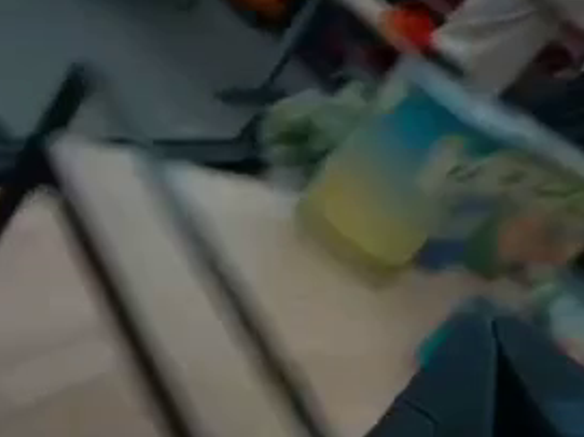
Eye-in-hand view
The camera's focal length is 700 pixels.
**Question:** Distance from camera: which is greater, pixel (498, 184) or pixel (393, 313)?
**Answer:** pixel (498, 184)

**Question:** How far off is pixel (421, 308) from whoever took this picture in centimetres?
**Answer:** approx. 35.5 cm

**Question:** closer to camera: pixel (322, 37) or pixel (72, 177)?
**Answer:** pixel (72, 177)

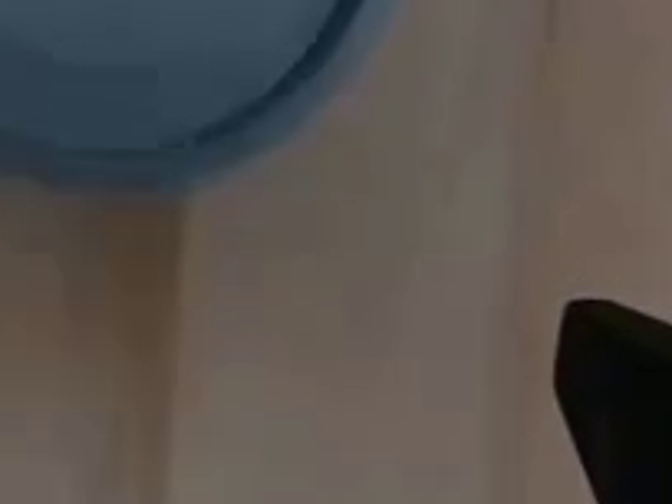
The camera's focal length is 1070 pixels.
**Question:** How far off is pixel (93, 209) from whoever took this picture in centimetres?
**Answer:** approx. 13.8 cm

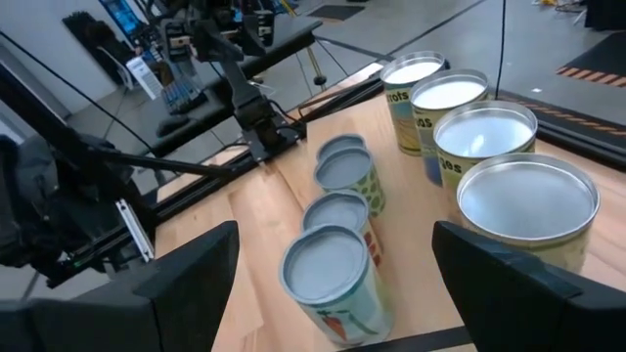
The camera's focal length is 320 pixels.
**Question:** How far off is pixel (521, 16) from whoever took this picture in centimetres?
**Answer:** approx. 272.9 cm

